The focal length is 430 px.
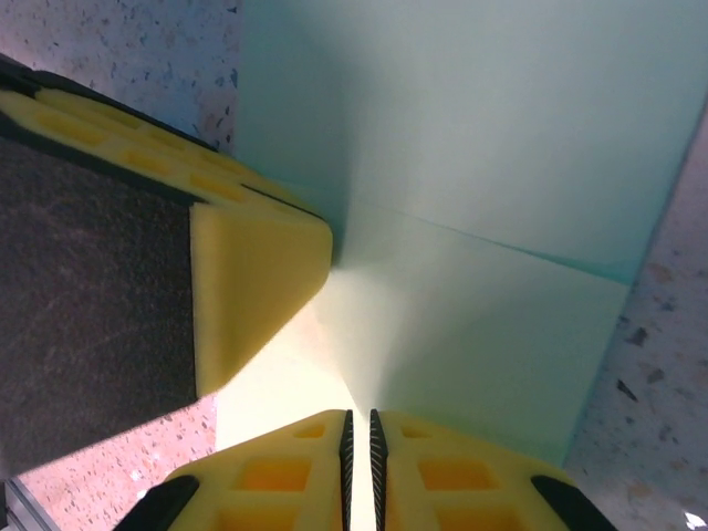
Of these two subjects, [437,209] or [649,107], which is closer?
[649,107]

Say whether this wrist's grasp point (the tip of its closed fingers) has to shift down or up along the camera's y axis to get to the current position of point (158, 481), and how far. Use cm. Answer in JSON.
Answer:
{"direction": "down", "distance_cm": 5.0}

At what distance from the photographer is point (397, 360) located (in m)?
0.10

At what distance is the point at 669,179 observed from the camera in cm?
6.7

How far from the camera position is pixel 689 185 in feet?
0.21

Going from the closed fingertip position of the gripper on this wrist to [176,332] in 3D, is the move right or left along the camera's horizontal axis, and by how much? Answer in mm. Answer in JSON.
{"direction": "left", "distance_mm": 29}

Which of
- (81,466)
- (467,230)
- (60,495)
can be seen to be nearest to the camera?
(467,230)

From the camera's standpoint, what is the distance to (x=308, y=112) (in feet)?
0.33

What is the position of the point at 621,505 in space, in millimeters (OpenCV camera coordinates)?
(50, 44, 80)

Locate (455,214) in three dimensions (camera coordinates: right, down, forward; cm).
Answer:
(2.0, -1.1, 8.6)

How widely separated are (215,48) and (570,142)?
0.293ft

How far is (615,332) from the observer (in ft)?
0.25

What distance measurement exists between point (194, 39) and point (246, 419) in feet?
0.36

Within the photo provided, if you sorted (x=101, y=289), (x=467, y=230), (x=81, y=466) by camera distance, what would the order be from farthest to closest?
(x=81, y=466) > (x=467, y=230) > (x=101, y=289)

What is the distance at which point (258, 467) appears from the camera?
70mm

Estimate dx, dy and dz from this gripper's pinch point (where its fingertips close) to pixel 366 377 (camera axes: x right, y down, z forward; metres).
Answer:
(0.001, -0.008, 0.013)

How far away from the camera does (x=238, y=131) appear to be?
4.41 inches

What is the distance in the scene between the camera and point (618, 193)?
0.231 feet

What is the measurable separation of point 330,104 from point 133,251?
0.182ft

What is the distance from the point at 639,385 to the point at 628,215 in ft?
0.10

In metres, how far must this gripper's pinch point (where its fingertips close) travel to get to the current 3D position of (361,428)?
0.02

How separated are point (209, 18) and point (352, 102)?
1.93 inches

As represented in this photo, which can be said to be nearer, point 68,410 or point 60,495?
point 68,410

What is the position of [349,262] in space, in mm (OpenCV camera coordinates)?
(-2, -2, 102)

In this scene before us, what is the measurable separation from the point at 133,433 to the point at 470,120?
17.3 centimetres

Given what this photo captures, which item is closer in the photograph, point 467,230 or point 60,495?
point 467,230

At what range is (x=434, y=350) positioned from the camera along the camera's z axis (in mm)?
94
